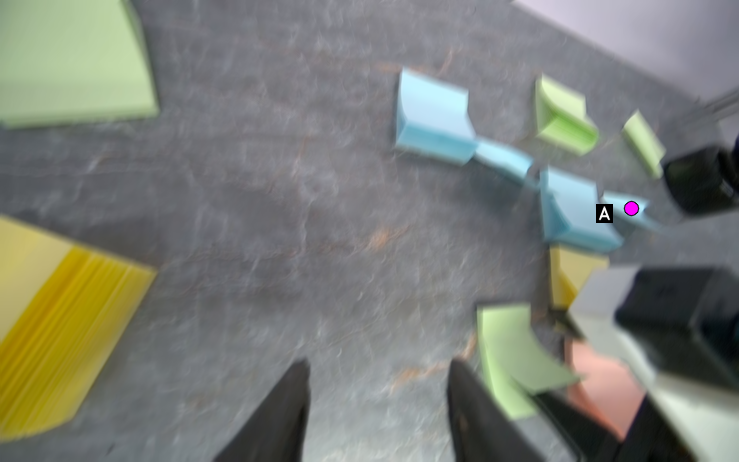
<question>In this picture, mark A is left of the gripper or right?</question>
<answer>Right.</answer>
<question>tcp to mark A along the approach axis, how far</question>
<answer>24.3 centimetres.</answer>
